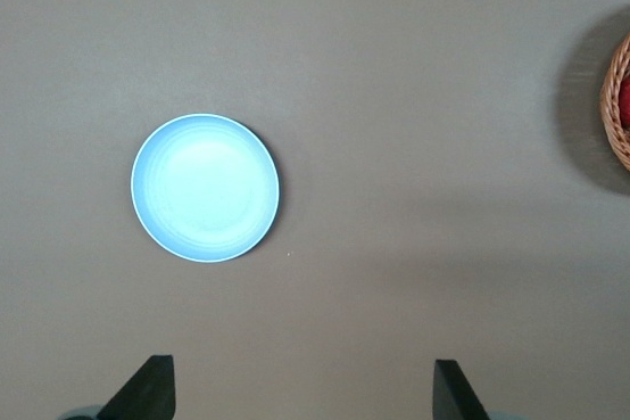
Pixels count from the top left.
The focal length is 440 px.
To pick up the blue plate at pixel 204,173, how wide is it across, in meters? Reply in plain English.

Measured across, the blue plate at pixel 204,173 comes to 0.199 m.

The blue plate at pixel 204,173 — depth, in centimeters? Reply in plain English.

The camera is separated from the blue plate at pixel 204,173 by 60.6 cm.

